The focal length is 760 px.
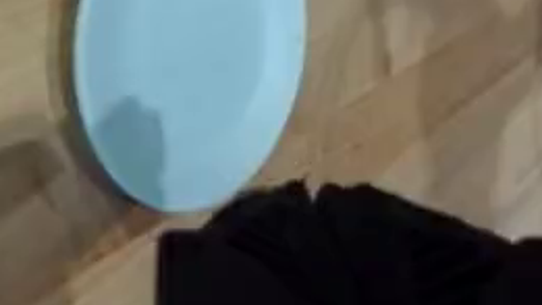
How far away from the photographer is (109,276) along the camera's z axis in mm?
252

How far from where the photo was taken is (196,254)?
164 millimetres

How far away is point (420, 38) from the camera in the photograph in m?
0.403

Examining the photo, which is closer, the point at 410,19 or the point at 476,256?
the point at 476,256

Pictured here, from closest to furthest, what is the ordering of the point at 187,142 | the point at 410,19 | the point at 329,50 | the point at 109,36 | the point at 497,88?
the point at 109,36 < the point at 187,142 < the point at 329,50 < the point at 410,19 < the point at 497,88

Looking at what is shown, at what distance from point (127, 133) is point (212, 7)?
57mm

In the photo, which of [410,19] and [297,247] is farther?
[410,19]

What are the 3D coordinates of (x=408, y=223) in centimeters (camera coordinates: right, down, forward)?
(3.1, 1.6, 18.2)

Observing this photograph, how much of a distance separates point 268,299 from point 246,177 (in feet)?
0.450

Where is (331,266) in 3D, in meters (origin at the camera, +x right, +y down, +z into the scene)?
(0.012, 0.025, 0.168)

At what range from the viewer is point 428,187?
44.4 cm

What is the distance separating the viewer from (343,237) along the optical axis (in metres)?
0.176

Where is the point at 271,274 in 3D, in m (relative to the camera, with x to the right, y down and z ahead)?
(0.000, 0.026, 0.162)

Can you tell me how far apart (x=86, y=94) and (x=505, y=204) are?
395 mm

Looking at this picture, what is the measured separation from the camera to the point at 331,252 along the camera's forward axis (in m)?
0.172

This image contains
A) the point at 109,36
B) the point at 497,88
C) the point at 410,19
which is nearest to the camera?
the point at 109,36

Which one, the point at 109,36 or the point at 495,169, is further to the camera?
the point at 495,169

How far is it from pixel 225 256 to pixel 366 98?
217 millimetres

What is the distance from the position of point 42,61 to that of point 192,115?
0.066 m

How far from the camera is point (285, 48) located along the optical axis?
0.976 feet

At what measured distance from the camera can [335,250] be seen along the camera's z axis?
0.566 feet

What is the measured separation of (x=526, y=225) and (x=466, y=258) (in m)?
0.440

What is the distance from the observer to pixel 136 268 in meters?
0.262
